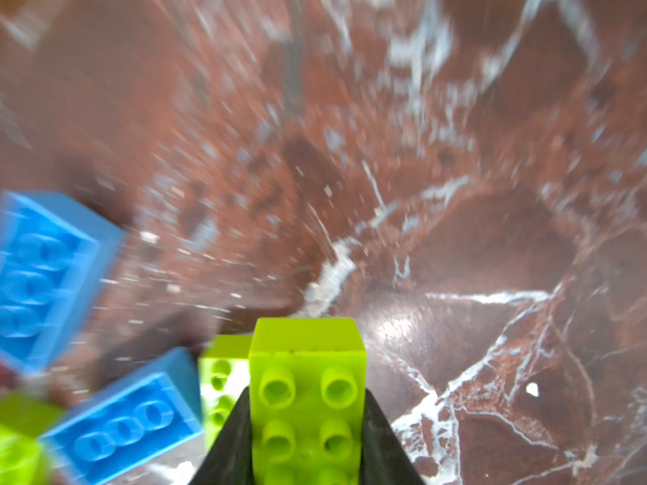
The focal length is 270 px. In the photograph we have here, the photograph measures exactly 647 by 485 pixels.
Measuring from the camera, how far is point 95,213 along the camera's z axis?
0.117 meters

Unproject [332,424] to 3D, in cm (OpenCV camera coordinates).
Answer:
(0.2, 4.6, 7.5)

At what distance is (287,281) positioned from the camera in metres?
0.128

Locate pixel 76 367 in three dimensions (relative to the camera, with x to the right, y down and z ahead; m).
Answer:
(-0.127, 0.060, 0.130)

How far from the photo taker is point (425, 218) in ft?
0.415

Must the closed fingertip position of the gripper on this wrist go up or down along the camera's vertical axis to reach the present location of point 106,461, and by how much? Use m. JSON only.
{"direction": "down", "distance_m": 0.044}

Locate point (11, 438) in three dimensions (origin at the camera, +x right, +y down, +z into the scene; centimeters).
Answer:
(-14.6, 8.5, 11.6)

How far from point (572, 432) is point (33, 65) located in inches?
11.79

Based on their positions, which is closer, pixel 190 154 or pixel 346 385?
pixel 346 385

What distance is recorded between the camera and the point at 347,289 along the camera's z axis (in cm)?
13.0

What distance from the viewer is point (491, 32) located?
11.5 centimetres

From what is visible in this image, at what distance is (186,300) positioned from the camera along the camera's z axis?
0.416 ft

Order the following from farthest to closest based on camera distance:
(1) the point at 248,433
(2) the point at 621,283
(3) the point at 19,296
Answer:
(2) the point at 621,283 → (3) the point at 19,296 → (1) the point at 248,433

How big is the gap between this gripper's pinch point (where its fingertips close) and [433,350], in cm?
7.4

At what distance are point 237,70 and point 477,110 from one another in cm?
10.1

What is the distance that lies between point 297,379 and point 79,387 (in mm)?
139

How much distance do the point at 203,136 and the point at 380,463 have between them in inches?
4.81

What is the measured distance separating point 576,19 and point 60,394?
285mm

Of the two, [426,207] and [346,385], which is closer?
[346,385]

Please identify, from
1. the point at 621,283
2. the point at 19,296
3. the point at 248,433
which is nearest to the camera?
the point at 248,433

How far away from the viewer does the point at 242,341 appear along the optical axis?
12.5 centimetres

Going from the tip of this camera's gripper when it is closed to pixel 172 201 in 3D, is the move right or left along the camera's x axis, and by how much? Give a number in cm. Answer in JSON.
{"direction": "left", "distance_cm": 6.1}

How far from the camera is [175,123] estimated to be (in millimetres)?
113

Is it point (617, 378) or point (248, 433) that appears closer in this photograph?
point (248, 433)

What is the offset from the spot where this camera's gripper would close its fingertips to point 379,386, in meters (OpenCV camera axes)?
(0.034, 0.017, 0.045)

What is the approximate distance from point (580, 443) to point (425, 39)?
20.0 cm

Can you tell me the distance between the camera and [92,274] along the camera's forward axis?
4.22 inches
